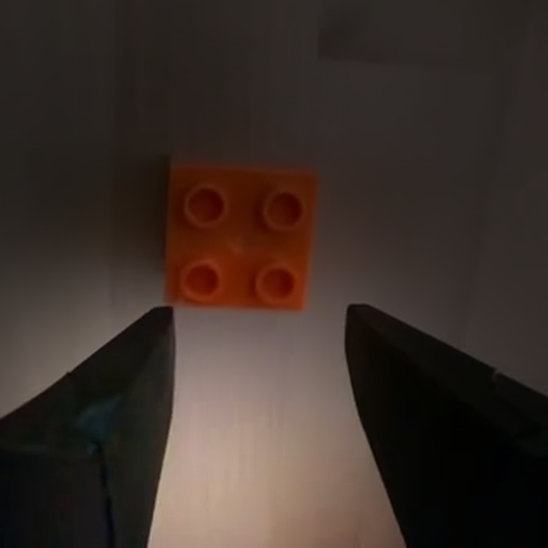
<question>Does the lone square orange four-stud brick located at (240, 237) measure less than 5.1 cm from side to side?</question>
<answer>yes</answer>
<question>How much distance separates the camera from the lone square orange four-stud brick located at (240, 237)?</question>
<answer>It's roughly 11.4 cm from the lens.</answer>
